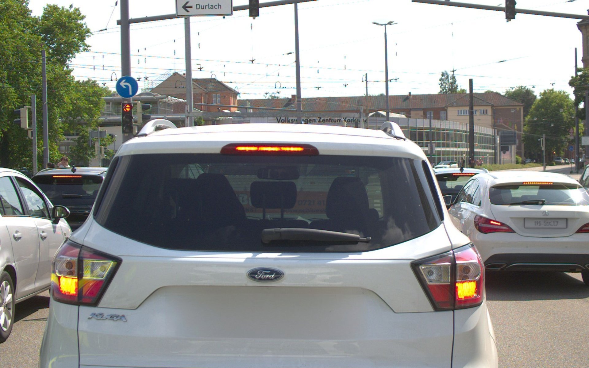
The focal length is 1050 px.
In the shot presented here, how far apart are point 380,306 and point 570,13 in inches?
1031

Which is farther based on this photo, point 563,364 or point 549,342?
point 549,342

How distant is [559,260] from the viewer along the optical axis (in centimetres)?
1216

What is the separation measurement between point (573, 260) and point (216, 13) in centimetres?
1730

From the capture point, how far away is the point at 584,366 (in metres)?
8.14

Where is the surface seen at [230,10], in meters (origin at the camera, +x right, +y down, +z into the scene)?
(-1.63, -4.46, 27.78)

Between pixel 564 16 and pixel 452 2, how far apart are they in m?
3.04

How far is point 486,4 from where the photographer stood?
28.2m

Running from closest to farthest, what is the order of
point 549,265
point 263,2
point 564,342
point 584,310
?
point 564,342 → point 584,310 → point 549,265 → point 263,2

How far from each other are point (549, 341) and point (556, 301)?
261cm

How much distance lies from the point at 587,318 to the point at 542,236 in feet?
6.11

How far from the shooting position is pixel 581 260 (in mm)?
12179

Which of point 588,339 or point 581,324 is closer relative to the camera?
point 588,339

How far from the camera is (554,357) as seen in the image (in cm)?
840

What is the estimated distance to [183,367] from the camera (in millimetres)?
3599

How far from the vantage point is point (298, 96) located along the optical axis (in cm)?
7244

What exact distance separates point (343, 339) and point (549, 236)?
9265mm

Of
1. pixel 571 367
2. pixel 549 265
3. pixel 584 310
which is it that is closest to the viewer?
pixel 571 367

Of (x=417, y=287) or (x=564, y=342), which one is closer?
(x=417, y=287)

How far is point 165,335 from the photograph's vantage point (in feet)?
11.9

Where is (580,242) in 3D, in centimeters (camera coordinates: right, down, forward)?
(335, 72, 1221)

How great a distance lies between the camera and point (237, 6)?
27773mm

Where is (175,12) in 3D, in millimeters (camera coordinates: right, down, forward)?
(-3071, -4380, 27659)
